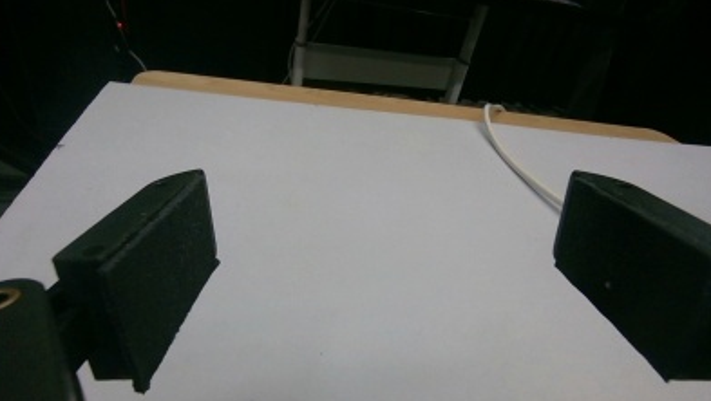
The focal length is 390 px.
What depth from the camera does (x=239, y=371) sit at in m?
0.18

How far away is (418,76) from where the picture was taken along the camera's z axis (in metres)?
2.00

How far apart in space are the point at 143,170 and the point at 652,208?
299 millimetres

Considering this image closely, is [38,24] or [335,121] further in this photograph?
[38,24]

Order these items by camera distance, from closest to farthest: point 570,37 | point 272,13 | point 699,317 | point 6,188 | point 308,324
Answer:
point 699,317 → point 308,324 → point 6,188 → point 272,13 → point 570,37

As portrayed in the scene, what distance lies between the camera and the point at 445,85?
2033 millimetres

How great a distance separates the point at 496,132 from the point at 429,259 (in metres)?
0.27

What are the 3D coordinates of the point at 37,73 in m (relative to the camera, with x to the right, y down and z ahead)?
(-0.999, -0.400, 1.231)

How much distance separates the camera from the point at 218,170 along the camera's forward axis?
0.30 meters

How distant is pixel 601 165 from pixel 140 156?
48.3cm

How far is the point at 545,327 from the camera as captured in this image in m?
0.23

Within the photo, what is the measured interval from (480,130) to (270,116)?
244 mm

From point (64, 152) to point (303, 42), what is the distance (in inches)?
55.73

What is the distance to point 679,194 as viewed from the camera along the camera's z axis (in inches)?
17.10

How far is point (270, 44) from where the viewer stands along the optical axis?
1889 millimetres

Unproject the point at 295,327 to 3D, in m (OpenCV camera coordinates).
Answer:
(-0.031, 0.065, 0.200)

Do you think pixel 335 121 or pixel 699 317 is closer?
pixel 699 317

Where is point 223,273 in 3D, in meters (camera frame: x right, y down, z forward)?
(-0.074, 0.041, 0.220)

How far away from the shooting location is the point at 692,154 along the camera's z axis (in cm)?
55.5

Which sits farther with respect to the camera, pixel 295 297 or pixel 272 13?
pixel 272 13

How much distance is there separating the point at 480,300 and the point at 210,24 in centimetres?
188.5

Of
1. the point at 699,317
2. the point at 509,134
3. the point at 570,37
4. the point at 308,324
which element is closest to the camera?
the point at 699,317

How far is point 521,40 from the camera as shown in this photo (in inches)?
88.31
